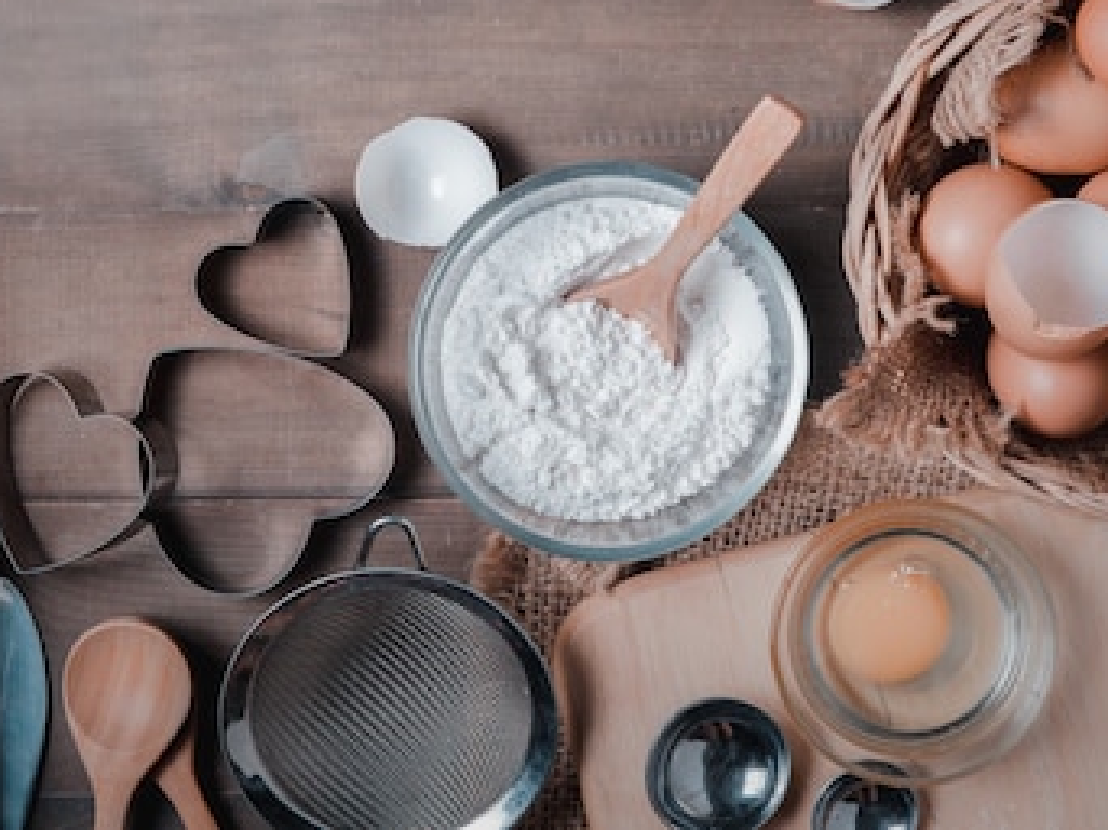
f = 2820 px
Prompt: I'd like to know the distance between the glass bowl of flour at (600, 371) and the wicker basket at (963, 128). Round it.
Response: roughly 6 in

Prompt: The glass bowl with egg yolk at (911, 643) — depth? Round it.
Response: roughly 35 in

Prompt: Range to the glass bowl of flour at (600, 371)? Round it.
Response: roughly 36 in

